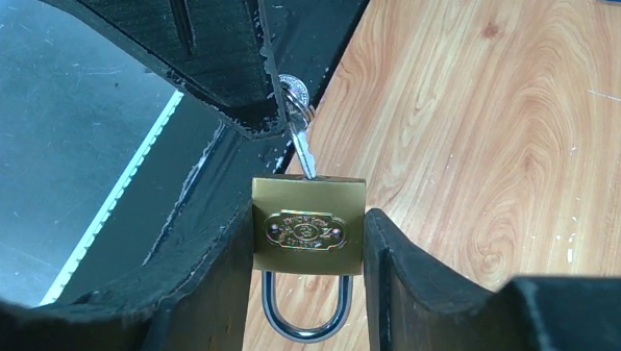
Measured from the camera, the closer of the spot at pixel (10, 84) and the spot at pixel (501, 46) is the spot at pixel (501, 46).
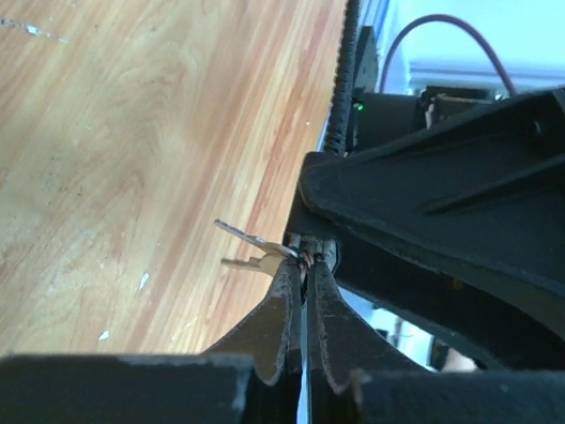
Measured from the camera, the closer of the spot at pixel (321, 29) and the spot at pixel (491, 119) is the spot at pixel (491, 119).
